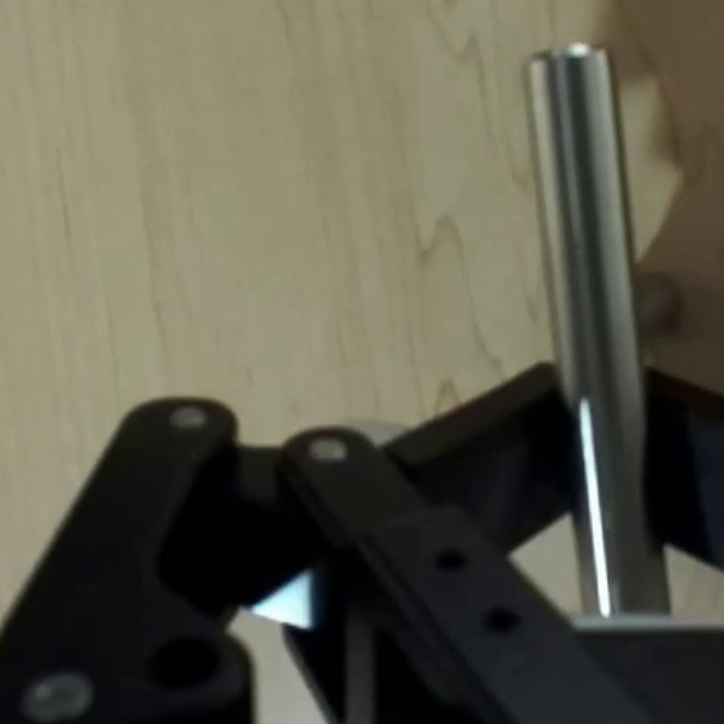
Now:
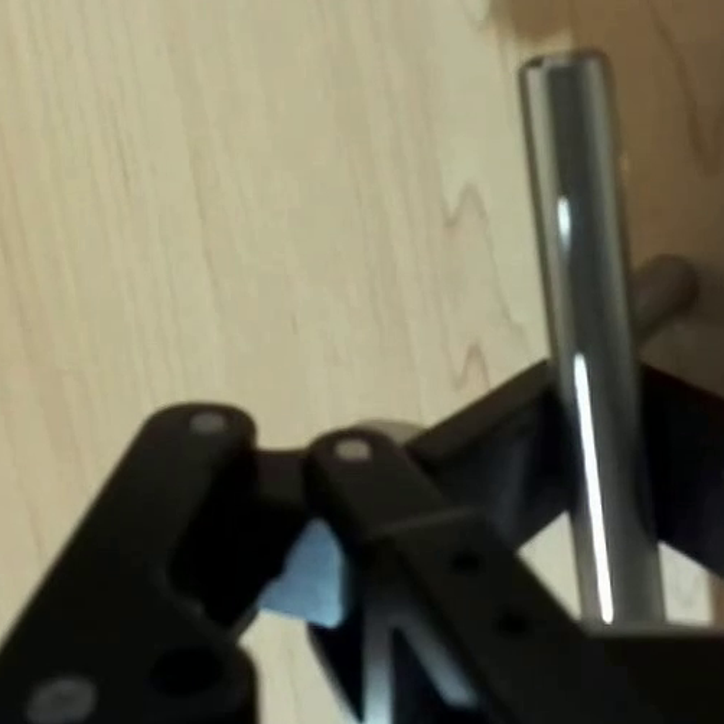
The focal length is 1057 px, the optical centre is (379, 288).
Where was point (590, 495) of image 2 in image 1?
moved
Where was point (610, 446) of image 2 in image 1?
moved
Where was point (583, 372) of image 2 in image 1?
moved
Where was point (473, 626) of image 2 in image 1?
on the gripper
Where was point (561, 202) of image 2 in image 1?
moved
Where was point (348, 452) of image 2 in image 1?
on the gripper
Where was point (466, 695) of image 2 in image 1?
on the gripper
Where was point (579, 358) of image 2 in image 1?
moved
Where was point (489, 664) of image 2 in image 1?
on the gripper
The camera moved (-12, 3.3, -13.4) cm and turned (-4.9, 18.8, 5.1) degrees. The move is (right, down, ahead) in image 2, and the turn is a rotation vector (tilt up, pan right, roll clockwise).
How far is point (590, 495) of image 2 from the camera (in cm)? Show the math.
Same point in image 1: it moved, so can't triangulate
Depth by eye ≈ 14.8 cm
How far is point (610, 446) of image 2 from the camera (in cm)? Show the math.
Same point in image 1: it moved, so can't triangulate
Depth by eye ≈ 14.5 cm
